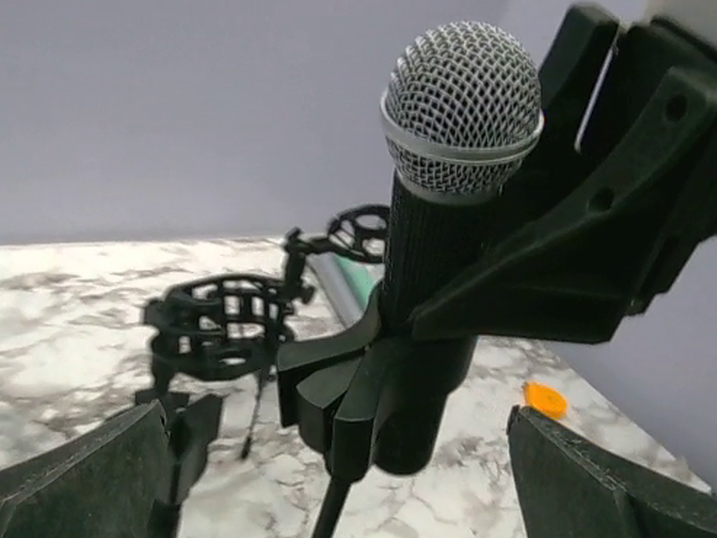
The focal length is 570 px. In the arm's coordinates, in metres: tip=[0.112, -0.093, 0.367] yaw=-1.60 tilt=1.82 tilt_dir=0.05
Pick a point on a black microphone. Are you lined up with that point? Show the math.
Black microphone: pixel (461, 98)
Spot straight below the gripper: below the image
Gap right in the image ≈ 0.016 m
Gap up in the image ≈ 0.070 m
Image right, in the arm's axes = (cos(yaw), sin(yaw)) = (cos(-1.60), sin(-1.60)) = (-0.029, -1.000)
Image up, in the arm's axes = (-sin(yaw), cos(yaw)) = (1.000, -0.029)
Move = gap right × image right + gap up × image up = 0.016 × (-0.029, -1.000) + 0.070 × (1.000, -0.029) = (0.070, -0.018) m
Goal = tip + move = (0.112, -0.093) + (0.070, -0.018) = (0.182, -0.111) m
Distance to move = √(0.070² + (-0.018)²) = 0.072 m
Lined up (within 0.02 m)? 0.072 ≥ 0.02, so no
